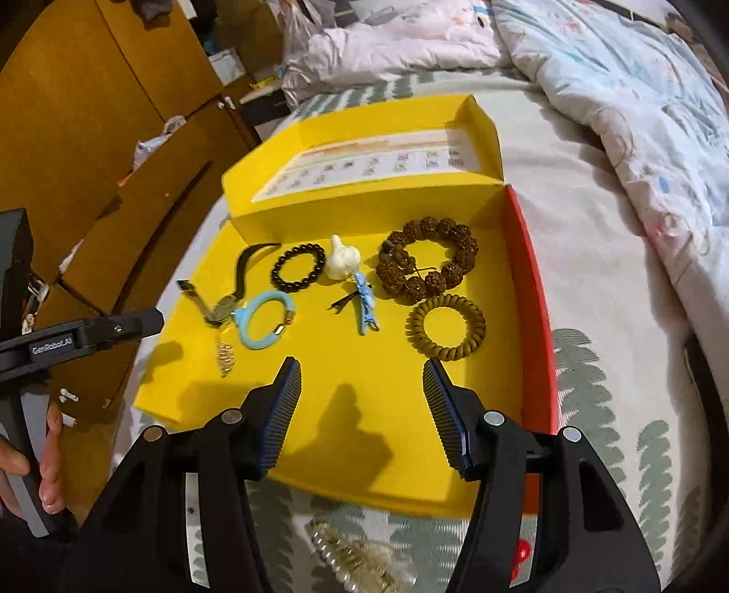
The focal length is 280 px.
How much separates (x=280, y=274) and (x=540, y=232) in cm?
28.4

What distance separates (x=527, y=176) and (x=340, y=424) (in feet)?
1.114

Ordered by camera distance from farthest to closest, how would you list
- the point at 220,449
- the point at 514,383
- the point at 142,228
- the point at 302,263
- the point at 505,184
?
the point at 142,228, the point at 302,263, the point at 505,184, the point at 514,383, the point at 220,449

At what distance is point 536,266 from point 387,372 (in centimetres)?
13.1

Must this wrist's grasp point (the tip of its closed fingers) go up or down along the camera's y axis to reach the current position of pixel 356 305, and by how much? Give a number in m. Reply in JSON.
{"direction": "up", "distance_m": 0.026}

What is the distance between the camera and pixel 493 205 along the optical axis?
0.242 metres

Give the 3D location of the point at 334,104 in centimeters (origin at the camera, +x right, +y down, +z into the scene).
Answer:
(-6.7, -48.9, 61.3)

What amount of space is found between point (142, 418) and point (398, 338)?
32.9 centimetres

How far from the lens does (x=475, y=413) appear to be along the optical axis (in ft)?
0.254

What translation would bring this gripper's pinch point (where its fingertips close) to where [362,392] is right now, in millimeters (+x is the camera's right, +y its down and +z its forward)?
(1, 36, 71)

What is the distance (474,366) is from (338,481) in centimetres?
12.6

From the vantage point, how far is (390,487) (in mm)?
153

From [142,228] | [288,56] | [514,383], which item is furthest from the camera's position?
[288,56]

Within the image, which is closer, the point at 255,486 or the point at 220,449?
the point at 220,449

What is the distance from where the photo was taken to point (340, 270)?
252 mm

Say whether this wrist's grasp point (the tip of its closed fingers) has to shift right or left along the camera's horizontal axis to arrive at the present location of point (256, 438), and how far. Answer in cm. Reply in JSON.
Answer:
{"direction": "left", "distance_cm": 3.0}

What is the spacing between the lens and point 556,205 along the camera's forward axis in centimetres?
24.9

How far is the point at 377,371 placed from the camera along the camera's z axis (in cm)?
20.6

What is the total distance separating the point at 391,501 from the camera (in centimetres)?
14.4

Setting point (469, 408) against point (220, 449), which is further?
point (469, 408)

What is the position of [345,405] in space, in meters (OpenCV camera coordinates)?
(-0.011, 0.083, 0.198)

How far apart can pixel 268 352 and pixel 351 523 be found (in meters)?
0.165

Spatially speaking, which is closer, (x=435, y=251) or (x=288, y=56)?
(x=435, y=251)

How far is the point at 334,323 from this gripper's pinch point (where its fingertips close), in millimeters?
118

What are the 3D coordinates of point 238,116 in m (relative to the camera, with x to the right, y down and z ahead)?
(-0.703, -1.016, 1.284)

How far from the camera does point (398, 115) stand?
1.357ft

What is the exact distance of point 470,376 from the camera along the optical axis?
0.597 ft
